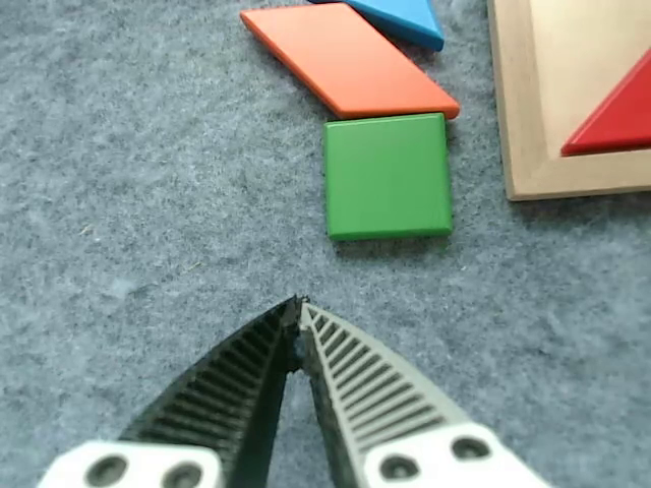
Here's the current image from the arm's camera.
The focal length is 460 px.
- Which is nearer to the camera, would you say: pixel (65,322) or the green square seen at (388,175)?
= green square seen at (388,175)
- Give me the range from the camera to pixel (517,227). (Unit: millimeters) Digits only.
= 132
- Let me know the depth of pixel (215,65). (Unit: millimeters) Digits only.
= 154
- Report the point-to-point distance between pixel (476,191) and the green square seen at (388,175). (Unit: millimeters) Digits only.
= 28
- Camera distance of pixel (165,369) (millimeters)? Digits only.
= 144
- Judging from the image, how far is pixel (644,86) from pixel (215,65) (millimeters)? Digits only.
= 128
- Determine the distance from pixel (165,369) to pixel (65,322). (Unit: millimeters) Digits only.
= 38
